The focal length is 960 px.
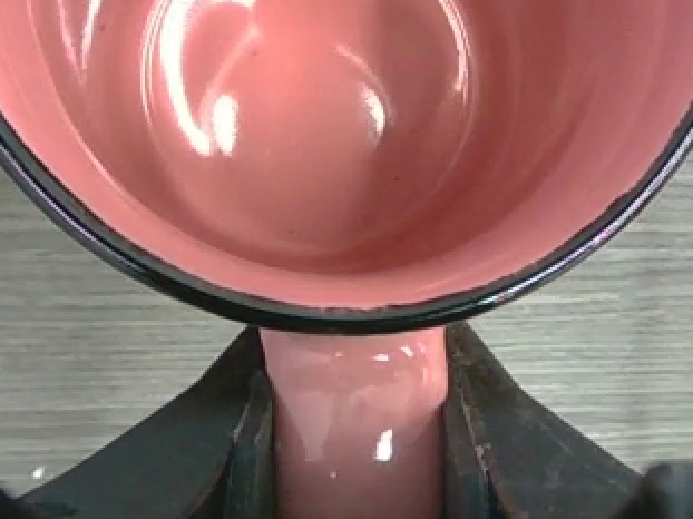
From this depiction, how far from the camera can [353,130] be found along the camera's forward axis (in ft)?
0.49

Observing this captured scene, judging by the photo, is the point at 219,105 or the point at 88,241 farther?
the point at 219,105

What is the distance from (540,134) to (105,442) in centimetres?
14.7

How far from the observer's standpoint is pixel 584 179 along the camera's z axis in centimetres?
11.0

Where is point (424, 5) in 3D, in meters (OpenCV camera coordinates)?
(0.012, -0.040, 0.149)

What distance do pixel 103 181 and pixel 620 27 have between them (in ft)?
0.21

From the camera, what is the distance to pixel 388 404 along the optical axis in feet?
0.36

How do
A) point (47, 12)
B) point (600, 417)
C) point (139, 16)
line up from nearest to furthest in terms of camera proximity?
point (47, 12), point (139, 16), point (600, 417)

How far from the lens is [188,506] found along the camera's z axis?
76 mm

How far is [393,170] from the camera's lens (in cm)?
15.0

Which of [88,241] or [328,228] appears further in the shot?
[328,228]

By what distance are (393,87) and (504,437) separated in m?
0.07

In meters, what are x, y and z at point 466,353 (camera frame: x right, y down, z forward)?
(0.015, 0.012, 0.123)

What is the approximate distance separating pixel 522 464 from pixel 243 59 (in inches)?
3.34

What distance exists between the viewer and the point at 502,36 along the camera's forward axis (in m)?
0.14

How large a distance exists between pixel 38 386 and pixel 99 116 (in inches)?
4.88

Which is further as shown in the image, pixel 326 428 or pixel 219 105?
pixel 219 105

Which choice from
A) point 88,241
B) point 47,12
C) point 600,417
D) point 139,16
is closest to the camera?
point 88,241

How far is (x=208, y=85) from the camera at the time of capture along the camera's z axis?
147mm

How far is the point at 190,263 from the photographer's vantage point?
9.7cm

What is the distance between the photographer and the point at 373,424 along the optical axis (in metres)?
0.11

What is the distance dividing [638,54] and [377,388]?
50 mm

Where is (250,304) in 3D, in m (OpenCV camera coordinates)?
(-0.009, 0.004, 0.093)
